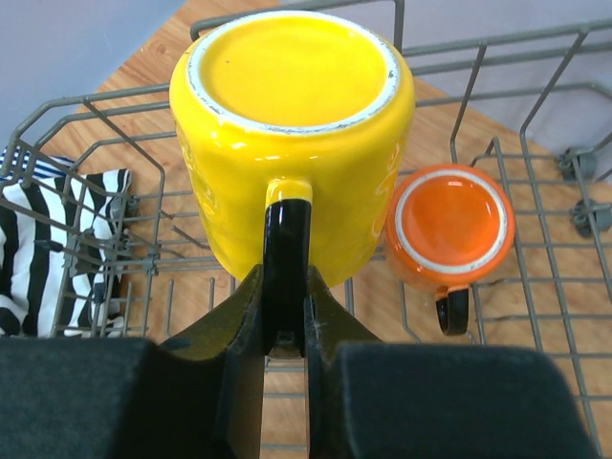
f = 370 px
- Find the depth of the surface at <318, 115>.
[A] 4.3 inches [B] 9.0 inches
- A
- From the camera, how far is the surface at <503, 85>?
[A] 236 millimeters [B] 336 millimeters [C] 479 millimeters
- B
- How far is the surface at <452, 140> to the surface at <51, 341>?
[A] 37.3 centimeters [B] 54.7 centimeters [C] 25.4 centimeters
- A
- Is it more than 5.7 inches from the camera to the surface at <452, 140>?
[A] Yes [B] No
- A
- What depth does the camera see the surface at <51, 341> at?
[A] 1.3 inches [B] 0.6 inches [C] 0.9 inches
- A
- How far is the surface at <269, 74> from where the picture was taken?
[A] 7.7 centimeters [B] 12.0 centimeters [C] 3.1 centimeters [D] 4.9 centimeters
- B
